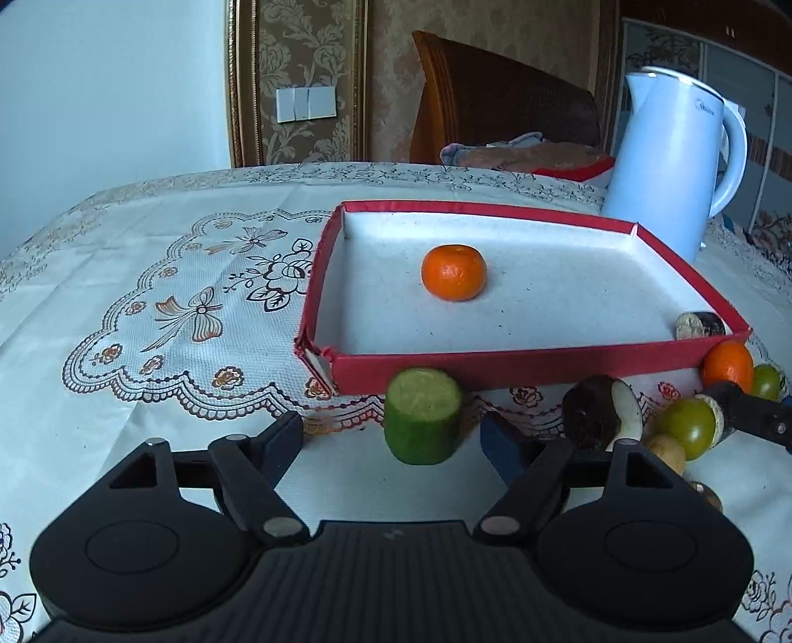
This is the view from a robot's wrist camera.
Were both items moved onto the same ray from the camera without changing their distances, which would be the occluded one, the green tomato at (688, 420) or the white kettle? the white kettle
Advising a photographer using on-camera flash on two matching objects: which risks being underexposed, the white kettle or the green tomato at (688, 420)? the white kettle
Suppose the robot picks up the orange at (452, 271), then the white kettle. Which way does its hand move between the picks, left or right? right
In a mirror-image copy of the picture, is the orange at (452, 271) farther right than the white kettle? yes
